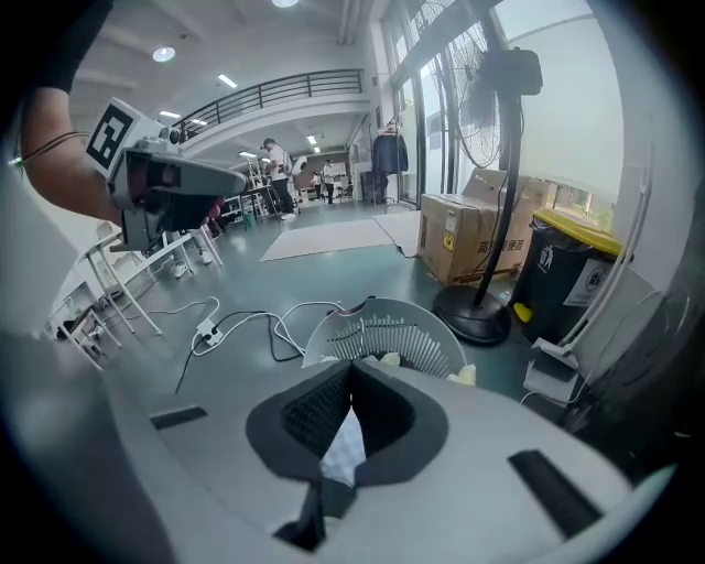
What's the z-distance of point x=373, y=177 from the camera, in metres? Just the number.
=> 3.172
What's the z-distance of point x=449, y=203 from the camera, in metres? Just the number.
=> 0.769
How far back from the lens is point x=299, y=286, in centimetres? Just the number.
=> 107.4
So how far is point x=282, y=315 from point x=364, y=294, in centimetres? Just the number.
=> 47.1
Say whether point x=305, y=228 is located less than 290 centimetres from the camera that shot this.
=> Yes
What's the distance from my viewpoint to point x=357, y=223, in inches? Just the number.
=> 87.4
